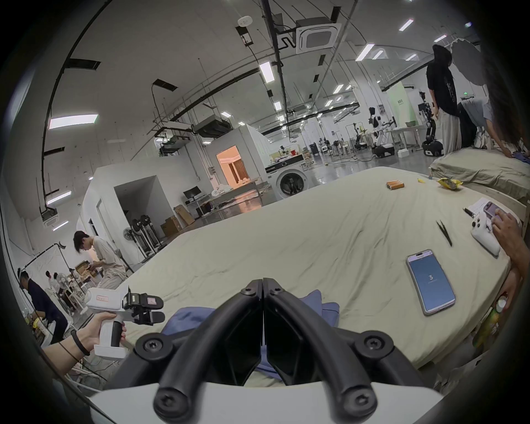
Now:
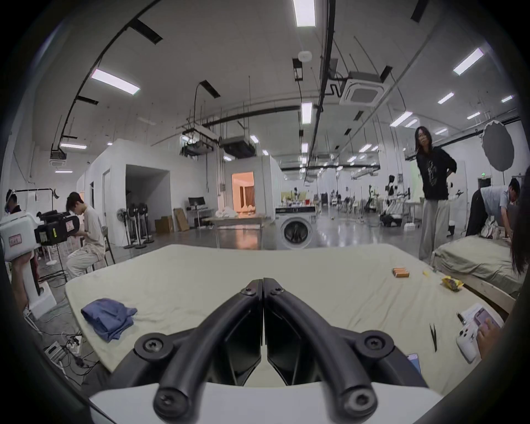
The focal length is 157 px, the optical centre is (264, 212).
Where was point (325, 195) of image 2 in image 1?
[313, 145]
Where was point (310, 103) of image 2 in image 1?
[267, 62]
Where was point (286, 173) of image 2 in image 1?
[269, 136]
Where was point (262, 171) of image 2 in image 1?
[244, 141]
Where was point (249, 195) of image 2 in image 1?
[240, 168]
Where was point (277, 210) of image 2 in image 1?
[267, 170]
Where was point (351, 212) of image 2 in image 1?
[343, 153]
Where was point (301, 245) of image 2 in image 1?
[299, 193]
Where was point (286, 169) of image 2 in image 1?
[268, 132]
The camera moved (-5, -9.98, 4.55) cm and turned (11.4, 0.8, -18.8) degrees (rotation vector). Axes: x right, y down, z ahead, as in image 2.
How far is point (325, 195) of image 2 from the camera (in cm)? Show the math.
In image 1: (313, 145)
Lens distortion: too large to triangulate
Estimated depth ~ 841.2 cm
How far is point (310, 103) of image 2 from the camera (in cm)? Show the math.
In image 1: (267, 62)
Lens distortion: too large to triangulate
Estimated depth ~ 338.2 cm
